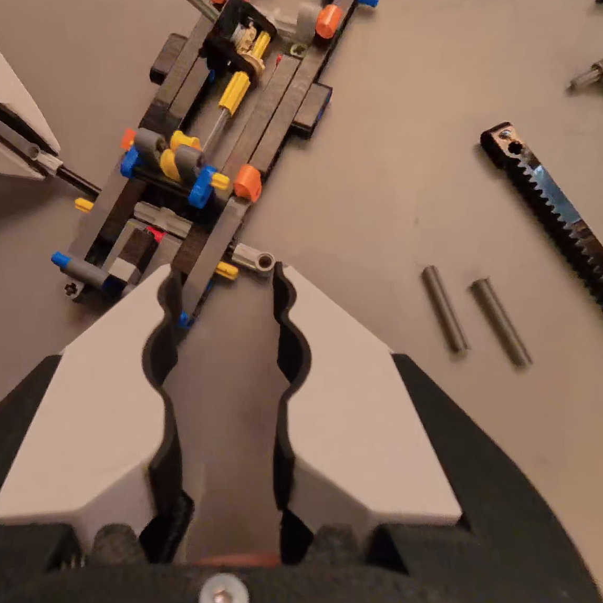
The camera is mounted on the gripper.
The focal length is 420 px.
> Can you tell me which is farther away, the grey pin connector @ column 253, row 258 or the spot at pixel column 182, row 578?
the grey pin connector @ column 253, row 258
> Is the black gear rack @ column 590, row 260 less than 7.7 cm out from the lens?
no
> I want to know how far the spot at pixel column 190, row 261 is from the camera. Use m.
0.15 m
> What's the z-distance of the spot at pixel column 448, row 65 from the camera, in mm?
181 mm
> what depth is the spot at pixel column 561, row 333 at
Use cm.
16 cm
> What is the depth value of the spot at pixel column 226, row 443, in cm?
15 cm
